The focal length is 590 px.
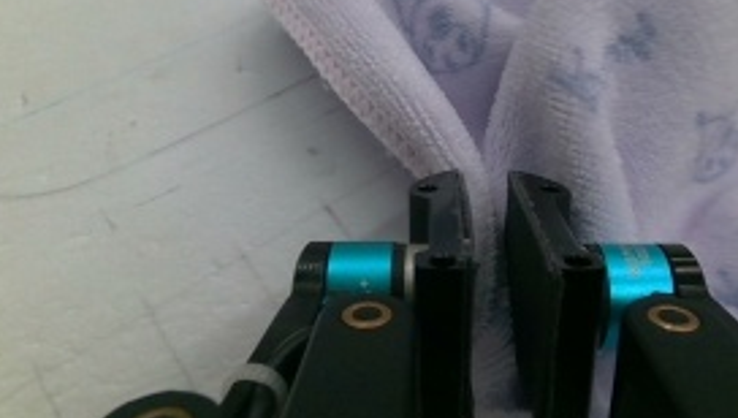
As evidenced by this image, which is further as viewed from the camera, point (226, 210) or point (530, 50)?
point (226, 210)

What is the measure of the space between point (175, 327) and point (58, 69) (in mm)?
73

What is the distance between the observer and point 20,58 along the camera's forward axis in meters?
0.146

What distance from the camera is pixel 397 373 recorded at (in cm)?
6.1

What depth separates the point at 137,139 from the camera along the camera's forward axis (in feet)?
0.443

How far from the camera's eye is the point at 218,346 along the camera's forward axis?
113mm

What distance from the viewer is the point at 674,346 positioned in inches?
2.47

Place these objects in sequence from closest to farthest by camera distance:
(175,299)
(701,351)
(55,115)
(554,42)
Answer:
1. (701,351)
2. (554,42)
3. (175,299)
4. (55,115)

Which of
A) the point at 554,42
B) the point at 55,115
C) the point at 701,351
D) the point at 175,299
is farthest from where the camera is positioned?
the point at 55,115

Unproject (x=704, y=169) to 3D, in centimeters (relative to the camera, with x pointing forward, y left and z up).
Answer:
(10.9, -6.5, 0.8)

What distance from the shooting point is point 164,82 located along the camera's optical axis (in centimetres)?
14.4

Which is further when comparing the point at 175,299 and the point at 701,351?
the point at 175,299

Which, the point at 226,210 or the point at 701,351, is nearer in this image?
the point at 701,351

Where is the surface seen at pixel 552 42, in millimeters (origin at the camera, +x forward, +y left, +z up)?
(96, -31, 28)

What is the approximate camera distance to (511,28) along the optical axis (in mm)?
116

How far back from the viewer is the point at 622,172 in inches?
3.75

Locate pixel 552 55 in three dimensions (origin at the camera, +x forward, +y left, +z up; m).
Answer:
(0.095, -0.031, 0.026)

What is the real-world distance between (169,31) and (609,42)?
0.353 feet

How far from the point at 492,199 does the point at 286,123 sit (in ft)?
0.195

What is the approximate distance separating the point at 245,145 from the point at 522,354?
0.079m

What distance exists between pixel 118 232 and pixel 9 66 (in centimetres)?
5.4

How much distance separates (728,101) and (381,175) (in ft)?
0.242

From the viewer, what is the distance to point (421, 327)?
78 mm
